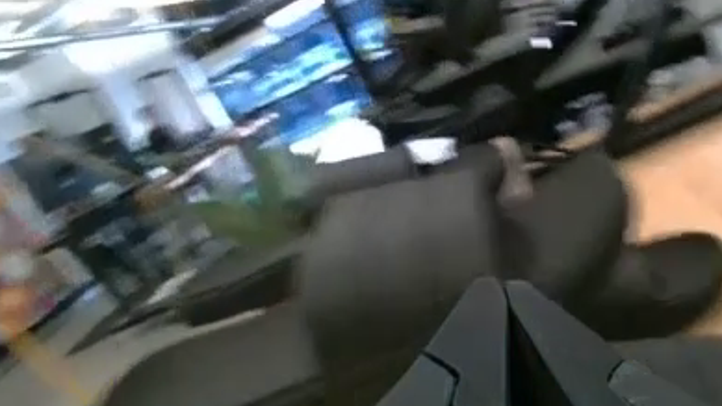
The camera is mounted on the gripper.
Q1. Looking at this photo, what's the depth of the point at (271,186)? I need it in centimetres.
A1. 67.5

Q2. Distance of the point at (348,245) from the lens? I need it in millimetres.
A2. 253

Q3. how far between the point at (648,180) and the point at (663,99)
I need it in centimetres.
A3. 24.7

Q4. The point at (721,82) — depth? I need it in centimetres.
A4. 77.0

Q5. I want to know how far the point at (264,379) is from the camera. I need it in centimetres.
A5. 24.8

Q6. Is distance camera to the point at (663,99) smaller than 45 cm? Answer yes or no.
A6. no

